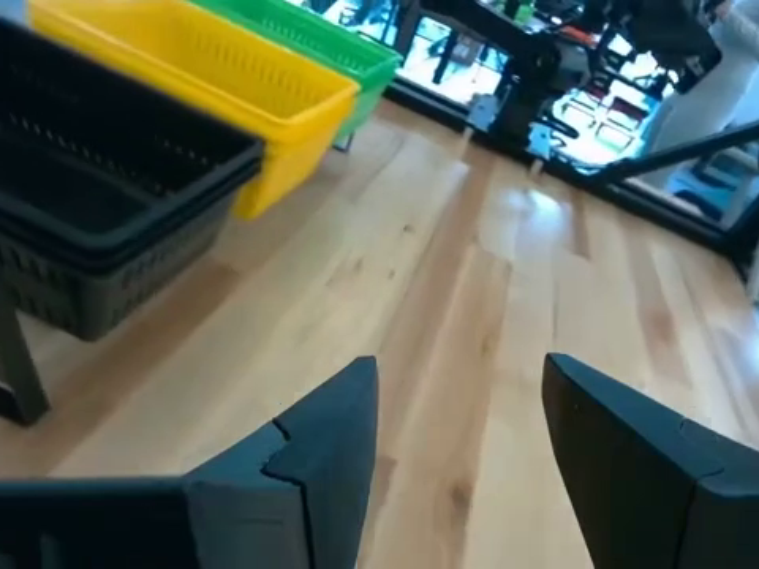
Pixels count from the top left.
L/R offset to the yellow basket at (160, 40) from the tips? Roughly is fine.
Left 18cm
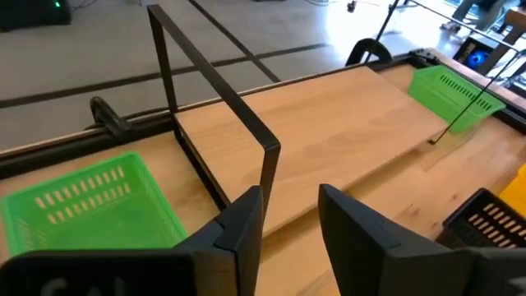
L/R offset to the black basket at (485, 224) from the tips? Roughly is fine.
Right 28cm
